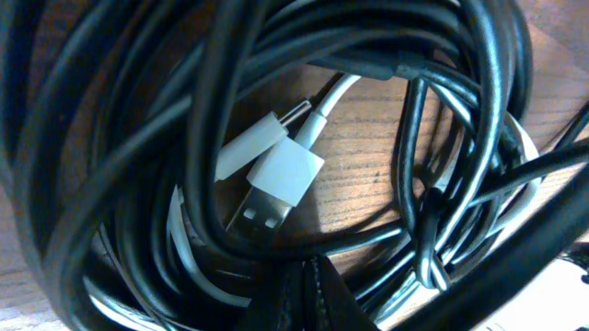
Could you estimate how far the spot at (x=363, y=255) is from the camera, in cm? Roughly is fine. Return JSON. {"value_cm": 10}
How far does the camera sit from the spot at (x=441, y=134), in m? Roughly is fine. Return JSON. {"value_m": 0.09}
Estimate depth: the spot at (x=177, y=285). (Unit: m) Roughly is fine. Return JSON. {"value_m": 0.07}
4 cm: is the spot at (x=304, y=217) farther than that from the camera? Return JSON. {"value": true}
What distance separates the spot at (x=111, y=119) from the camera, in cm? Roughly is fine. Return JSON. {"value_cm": 5}
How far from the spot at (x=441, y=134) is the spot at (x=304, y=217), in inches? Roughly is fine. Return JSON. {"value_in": 2}
